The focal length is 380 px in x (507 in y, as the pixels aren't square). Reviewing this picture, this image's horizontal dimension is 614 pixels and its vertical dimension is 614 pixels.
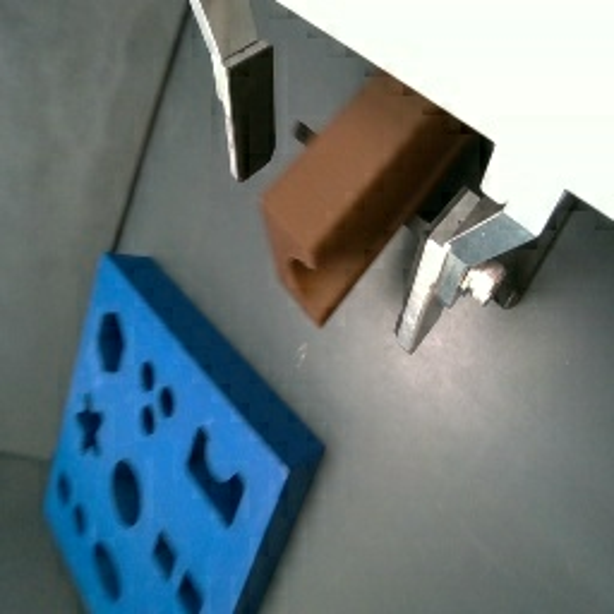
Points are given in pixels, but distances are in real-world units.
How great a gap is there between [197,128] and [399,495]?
28.1cm

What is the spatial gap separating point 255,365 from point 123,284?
0.405ft

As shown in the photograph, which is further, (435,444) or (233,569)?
(233,569)

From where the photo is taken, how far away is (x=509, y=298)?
0.549 feet

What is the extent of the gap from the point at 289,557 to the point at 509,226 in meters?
0.262

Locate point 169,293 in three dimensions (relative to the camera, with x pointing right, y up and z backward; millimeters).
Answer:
(-116, 10, -333)

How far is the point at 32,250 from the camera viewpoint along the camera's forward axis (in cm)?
38.2

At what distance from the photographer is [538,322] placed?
0.662 ft

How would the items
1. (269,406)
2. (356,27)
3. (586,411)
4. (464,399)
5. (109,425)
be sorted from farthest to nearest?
1. (109,425)
2. (269,406)
3. (464,399)
4. (586,411)
5. (356,27)

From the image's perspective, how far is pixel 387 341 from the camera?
24.7 cm

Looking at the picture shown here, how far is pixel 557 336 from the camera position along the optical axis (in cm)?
19.7

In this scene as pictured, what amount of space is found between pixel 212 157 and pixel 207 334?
11.7 centimetres

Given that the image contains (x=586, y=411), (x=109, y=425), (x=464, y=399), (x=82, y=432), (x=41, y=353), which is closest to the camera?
(x=586, y=411)

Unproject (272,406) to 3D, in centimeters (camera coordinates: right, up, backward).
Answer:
(-2.0, -5.4, -27.7)

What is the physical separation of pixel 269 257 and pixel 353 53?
0.125 metres

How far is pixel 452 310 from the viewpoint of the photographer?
225mm

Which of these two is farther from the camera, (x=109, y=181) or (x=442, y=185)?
(x=109, y=181)

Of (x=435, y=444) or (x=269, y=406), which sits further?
(x=269, y=406)

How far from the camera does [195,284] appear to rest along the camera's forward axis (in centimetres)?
34.0

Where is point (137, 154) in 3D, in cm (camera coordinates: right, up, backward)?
(-16.0, 11.5, -36.9)

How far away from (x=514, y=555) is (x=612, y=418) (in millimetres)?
76

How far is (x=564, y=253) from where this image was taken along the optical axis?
195mm

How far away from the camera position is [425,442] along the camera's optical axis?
234mm
